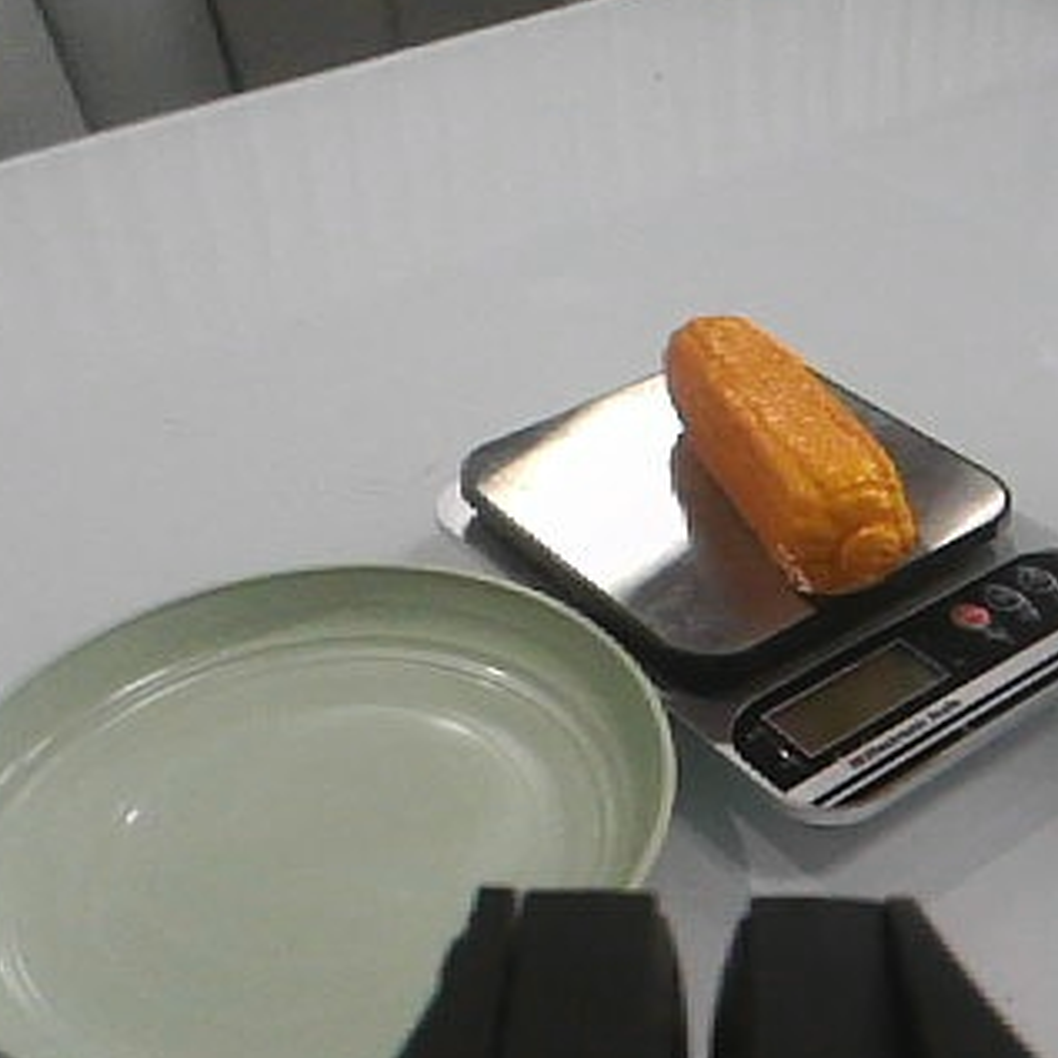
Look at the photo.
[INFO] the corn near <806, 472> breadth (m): 0.043
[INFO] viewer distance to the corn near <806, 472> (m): 0.462
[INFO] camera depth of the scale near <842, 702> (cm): 46.2
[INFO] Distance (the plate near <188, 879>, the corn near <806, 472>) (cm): 20.2
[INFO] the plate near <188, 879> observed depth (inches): 17.3
